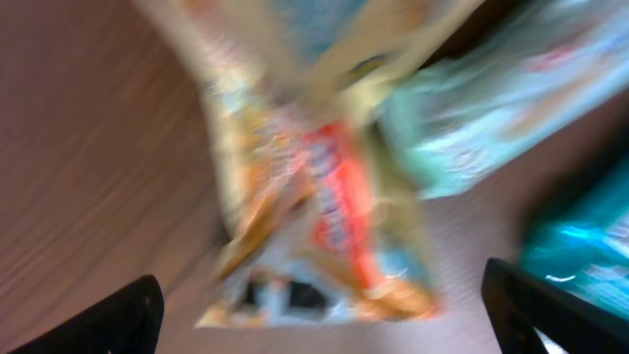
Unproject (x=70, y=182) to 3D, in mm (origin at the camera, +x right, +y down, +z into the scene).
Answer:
(-140, 4, 183)

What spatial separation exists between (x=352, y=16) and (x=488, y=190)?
0.11 metres

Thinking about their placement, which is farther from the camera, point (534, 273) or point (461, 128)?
point (534, 273)

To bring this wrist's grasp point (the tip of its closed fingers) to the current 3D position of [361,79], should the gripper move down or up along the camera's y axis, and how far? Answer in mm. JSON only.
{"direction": "up", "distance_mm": 80}

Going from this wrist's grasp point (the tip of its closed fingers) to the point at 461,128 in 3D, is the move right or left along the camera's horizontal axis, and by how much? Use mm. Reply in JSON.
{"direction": "right", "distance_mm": 62}

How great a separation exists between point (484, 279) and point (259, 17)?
0.440ft

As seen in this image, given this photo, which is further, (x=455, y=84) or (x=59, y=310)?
(x=59, y=310)

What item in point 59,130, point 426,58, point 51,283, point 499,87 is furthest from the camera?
point 51,283

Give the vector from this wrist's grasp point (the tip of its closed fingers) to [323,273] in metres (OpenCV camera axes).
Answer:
(0.006, 0.009, 0.049)

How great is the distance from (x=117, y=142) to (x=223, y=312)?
10.7 centimetres

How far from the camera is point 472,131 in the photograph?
131mm

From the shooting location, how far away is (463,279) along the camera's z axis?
0.19 m

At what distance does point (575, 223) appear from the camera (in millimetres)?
152

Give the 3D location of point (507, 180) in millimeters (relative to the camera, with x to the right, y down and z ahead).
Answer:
(102, 2, 165)

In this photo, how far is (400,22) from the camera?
0.14m

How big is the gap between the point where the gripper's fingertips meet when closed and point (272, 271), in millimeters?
60

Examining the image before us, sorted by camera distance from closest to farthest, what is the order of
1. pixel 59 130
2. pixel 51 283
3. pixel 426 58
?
pixel 426 58, pixel 59 130, pixel 51 283

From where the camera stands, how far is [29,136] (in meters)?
0.17

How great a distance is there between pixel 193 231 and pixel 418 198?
0.13 meters

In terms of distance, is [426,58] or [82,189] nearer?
[426,58]

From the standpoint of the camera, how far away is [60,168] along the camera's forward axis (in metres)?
0.18

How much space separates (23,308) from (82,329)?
237mm

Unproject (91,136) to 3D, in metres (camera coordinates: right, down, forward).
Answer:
(-0.119, -0.021, 0.171)

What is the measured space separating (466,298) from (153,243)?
0.648 feet

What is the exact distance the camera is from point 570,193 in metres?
0.17

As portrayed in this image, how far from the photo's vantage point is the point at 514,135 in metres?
0.13

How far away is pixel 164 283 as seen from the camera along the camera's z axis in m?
0.21
